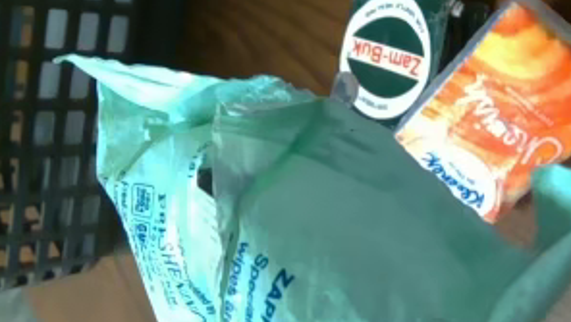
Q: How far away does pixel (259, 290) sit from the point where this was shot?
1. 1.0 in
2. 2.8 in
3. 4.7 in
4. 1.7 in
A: 2
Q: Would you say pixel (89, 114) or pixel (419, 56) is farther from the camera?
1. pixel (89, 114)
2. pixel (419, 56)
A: 1
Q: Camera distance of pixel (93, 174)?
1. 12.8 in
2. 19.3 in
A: 2
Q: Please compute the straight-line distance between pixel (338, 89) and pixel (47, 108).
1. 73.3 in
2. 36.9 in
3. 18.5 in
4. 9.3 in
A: 4
